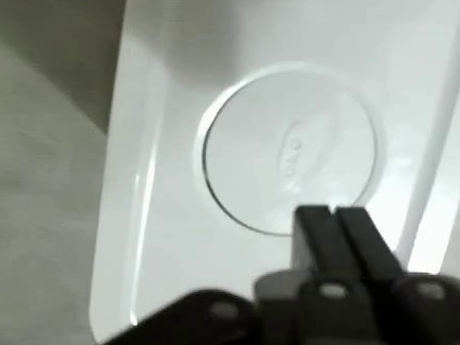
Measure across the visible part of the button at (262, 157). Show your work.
Actual span ≈ 5.1 cm
Endpoints: (205, 183), (369, 111)
Span in the image = √((369 − 205)² + (183 − 111)²) = 179 px
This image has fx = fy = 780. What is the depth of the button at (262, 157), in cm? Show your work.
Depth = focal length × actual span ÷ span in the image = 780 × 5.1 ÷ 179 = 22.2 cm
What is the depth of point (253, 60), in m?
0.212
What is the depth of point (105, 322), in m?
0.236
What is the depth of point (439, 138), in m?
0.222
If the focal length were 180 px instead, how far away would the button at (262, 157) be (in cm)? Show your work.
Depth = focal length × actual span ÷ span in the image = 180 × 5.1 ÷ 179 = 5.1 cm
